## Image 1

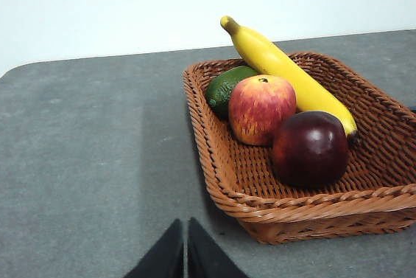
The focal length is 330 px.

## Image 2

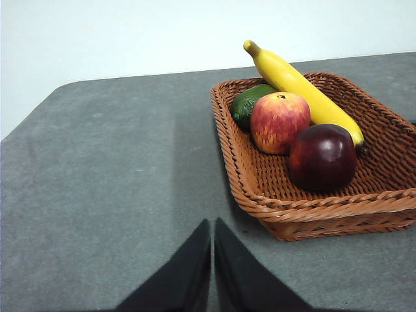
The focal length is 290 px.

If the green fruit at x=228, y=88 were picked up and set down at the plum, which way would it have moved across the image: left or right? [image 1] right
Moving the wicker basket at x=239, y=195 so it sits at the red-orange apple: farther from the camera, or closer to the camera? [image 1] farther
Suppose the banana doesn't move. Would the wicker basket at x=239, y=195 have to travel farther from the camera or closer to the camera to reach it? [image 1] farther
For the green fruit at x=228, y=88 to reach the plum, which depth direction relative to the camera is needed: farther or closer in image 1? closer
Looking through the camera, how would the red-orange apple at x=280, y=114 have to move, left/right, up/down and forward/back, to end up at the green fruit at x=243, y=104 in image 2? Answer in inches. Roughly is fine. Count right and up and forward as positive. [-1, 1, 3]
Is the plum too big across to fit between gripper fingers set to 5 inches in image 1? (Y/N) N
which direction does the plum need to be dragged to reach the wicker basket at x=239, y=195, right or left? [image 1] left
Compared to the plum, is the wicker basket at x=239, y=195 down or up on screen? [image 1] down
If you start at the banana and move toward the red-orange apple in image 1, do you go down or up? down
